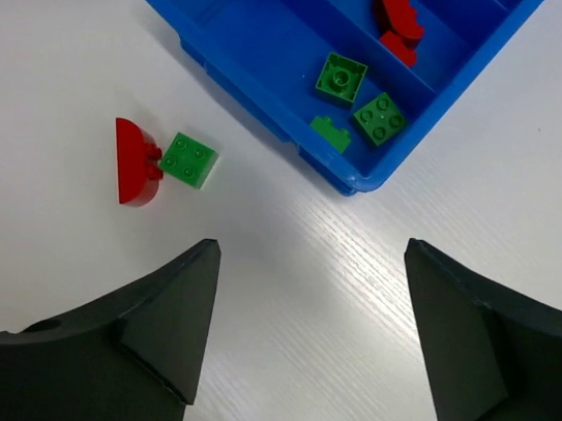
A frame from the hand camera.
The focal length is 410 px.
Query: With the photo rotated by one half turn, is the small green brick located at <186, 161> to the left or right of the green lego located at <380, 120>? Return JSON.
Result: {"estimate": "right"}
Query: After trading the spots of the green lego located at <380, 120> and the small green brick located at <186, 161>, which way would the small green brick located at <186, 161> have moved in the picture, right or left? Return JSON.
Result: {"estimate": "right"}
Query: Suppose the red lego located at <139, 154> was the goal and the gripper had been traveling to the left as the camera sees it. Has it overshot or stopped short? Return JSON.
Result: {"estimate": "stopped short"}
